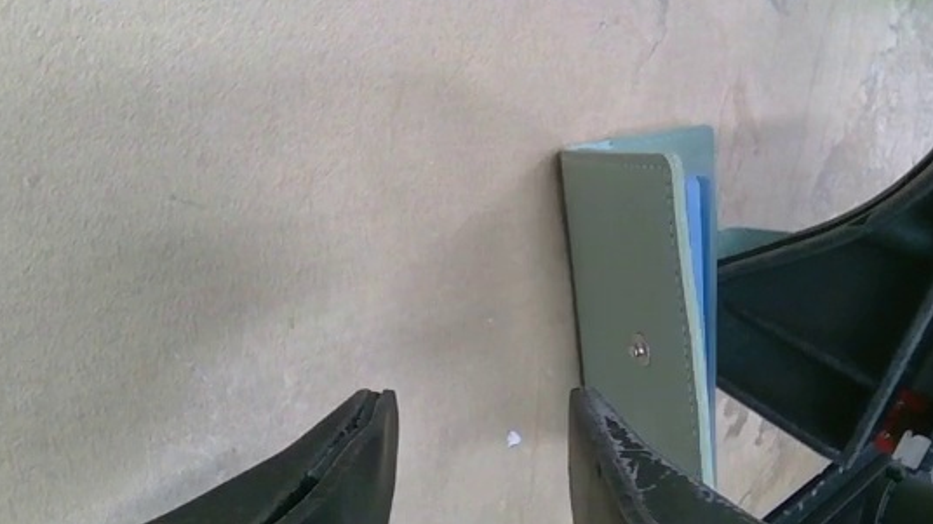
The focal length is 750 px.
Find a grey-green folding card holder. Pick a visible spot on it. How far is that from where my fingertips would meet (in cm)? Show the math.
Where the fingertips would meet: at (480, 407), depth ≈ 14.8 cm
Grey-green folding card holder: at (639, 178), depth ≈ 21.2 cm
Ahead = object depth − fingertip depth = 21.2 − 14.8 = 6.4 cm
Right of the fingertips ≈ 4.2 cm
Down from the fingertips ≈ -5.4 cm
Distance = √(ahead² + right² + down²) = √(6.4² + 4.2² + (-5.4)²) = 9.4 cm
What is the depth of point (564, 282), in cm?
24.8
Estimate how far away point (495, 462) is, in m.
0.23
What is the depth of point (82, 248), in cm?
14.9
